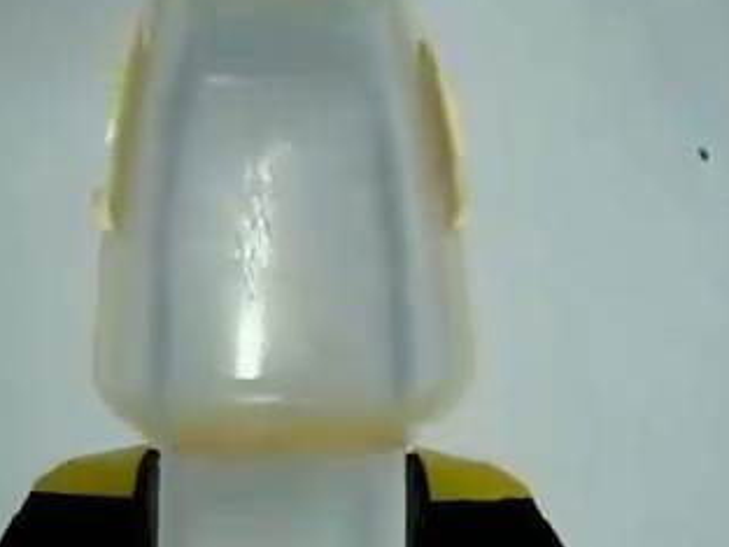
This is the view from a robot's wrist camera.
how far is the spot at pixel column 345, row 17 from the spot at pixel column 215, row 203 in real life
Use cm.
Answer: 13.4
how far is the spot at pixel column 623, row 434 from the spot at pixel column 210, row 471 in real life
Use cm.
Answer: 19.9
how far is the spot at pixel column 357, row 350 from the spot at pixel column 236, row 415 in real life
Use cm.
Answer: 5.5
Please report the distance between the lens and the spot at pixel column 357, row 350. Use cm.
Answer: 20.2
